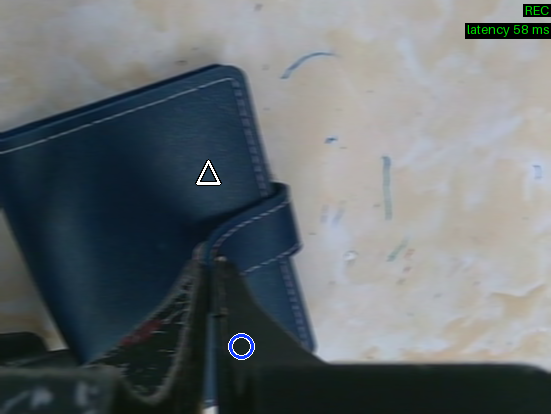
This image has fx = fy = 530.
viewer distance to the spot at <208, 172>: 16 cm
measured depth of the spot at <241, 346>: 9 cm
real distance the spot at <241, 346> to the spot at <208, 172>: 8 cm
